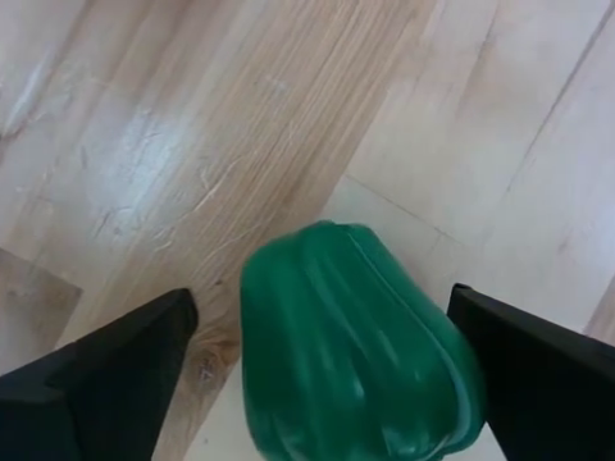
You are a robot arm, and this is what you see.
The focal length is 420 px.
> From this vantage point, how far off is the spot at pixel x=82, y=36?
0.092 m.
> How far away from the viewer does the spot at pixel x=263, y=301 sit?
0.087 m.
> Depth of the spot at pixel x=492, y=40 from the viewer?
0.108 m.
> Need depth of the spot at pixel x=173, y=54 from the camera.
0.096 m.
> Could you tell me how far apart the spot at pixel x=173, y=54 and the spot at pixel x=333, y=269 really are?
0.063 m.
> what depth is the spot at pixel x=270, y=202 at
0.103 m.
